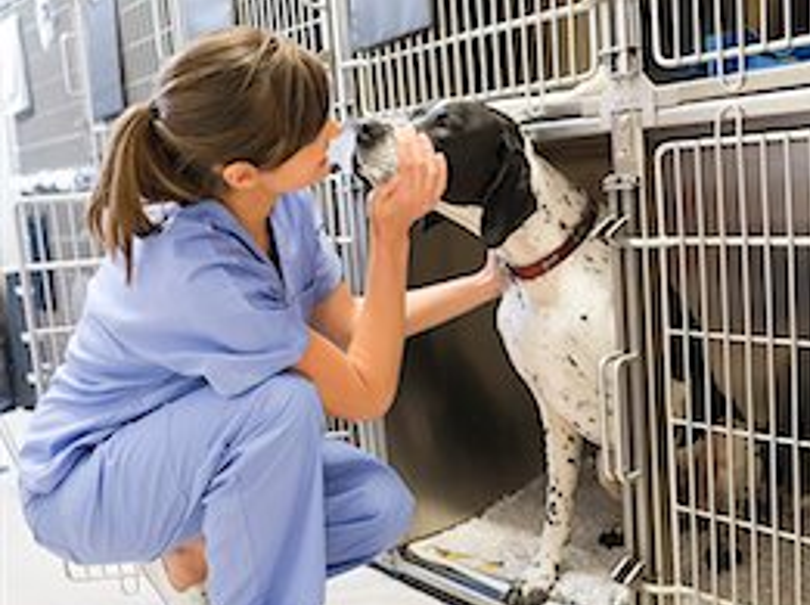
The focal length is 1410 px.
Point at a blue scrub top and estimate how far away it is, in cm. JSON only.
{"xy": [181, 327], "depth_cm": 179.1}
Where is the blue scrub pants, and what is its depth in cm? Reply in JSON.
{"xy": [234, 504], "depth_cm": 180.2}
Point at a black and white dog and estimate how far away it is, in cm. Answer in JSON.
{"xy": [535, 296], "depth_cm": 206.8}
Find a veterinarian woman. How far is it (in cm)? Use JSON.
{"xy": [234, 376], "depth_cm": 179.5}
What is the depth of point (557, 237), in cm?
203.9
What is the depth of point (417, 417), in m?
2.480
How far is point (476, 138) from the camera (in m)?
1.945
